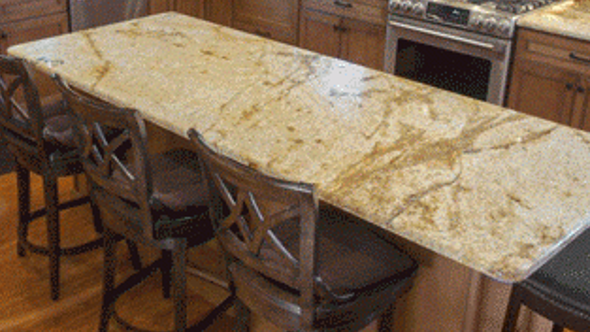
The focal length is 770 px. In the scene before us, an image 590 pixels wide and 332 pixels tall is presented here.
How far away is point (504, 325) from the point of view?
2474 millimetres

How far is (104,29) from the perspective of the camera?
3.55 m

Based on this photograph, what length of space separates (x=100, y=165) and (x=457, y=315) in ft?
4.06

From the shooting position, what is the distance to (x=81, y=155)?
8.71ft

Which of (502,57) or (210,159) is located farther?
(502,57)

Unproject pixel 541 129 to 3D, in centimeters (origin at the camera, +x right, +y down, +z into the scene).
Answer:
(81, -13, 265)

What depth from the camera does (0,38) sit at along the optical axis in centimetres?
446

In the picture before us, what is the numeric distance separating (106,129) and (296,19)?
244cm

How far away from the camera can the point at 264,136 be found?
2.48 meters

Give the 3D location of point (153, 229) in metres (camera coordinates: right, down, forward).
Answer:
(-0.47, 0.21, 2.53)

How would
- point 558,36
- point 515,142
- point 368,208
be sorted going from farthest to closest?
point 558,36, point 515,142, point 368,208

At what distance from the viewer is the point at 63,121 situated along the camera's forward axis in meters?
3.10

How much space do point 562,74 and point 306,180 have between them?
2.28 metres

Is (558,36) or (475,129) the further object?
(558,36)

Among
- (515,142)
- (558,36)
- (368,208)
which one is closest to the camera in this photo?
(368,208)

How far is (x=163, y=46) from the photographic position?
10.9ft

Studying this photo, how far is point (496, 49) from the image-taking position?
4.15 m

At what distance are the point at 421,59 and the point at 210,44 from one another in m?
1.63

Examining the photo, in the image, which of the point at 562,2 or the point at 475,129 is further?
the point at 562,2

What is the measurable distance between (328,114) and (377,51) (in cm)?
221

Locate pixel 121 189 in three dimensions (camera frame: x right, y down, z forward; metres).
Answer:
(-0.59, 0.08, 2.56)

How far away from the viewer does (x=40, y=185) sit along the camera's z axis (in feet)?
13.6

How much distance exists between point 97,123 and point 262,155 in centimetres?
59
